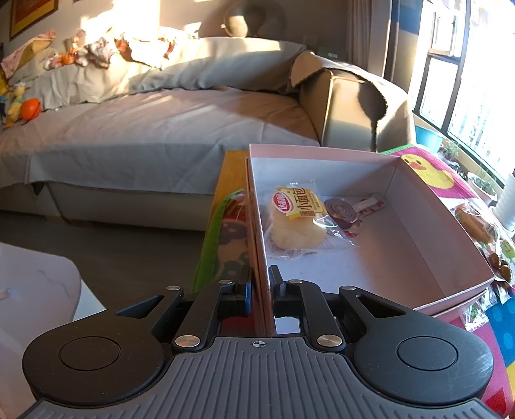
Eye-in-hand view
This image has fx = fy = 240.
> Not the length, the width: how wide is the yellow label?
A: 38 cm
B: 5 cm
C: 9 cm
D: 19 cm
B
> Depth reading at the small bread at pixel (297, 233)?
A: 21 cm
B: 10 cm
A
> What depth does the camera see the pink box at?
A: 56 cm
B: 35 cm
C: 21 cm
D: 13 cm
C
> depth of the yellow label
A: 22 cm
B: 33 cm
A
